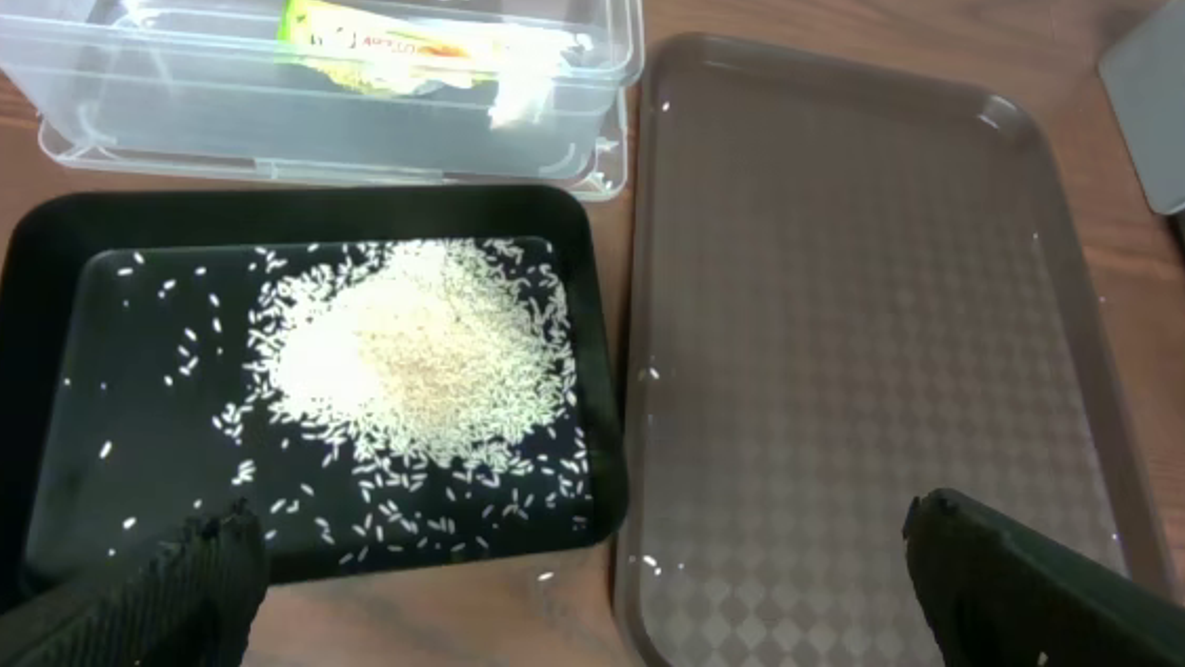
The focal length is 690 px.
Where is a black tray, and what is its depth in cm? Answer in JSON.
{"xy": [36, 497], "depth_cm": 29.7}
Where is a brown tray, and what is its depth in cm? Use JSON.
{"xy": [868, 358], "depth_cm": 39.8}
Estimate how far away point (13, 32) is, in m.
0.287
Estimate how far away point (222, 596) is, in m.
0.085
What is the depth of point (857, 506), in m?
0.358
